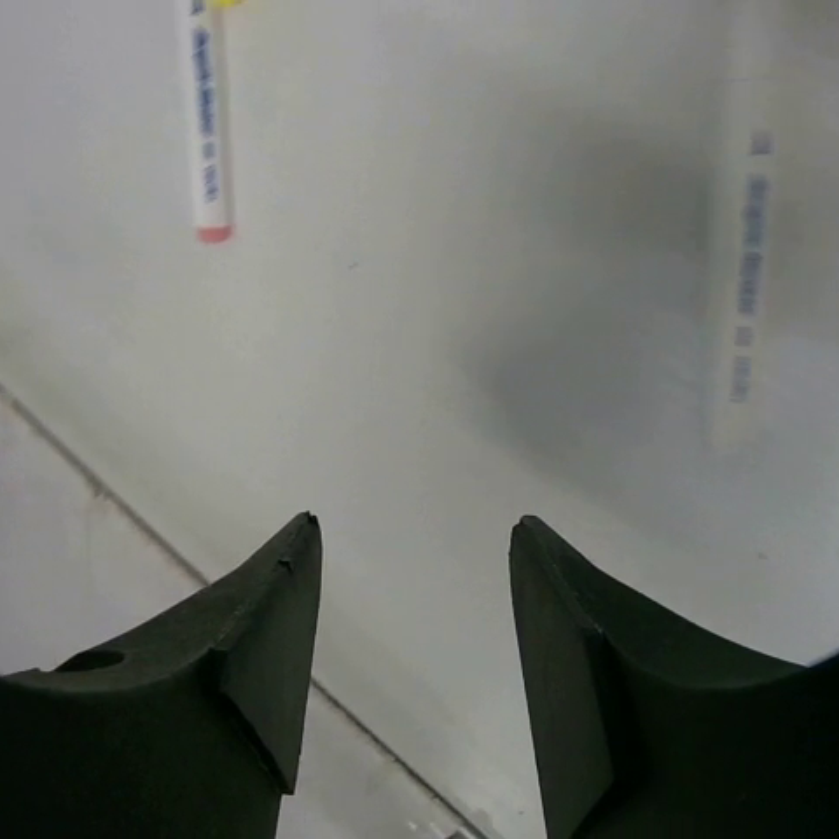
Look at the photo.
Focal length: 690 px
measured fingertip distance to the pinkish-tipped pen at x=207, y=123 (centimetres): 18
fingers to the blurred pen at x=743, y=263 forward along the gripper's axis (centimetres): 6
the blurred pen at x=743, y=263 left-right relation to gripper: right
